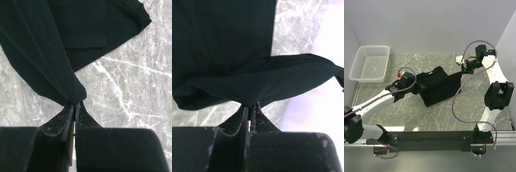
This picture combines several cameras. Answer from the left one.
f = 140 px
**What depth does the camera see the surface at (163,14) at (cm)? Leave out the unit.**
33.5

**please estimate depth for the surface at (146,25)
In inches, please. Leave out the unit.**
12.5

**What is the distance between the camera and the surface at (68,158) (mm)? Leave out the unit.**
73

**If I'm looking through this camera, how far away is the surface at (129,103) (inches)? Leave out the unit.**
13.9

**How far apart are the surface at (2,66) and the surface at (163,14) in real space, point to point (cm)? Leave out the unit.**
38.1

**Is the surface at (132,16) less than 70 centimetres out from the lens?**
yes

